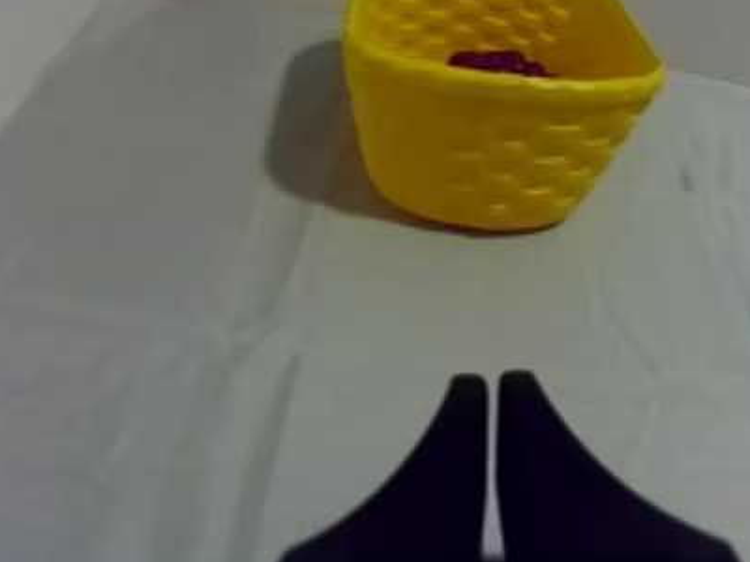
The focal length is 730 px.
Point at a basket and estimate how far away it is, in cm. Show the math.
Pixel: (490, 145)
Edge pixels: (345, 64), (641, 113)
Size in pixels = sqrt((641 - 345)**2 + (113 - 64)**2) = 300 px
Actual size ~ 17.0 cm
Depth = focal length * actual size / size in pixels = 730 * 17.0 / 300 = 41.4 cm
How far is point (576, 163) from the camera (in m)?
0.420
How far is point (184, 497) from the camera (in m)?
0.281
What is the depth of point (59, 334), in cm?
33.1
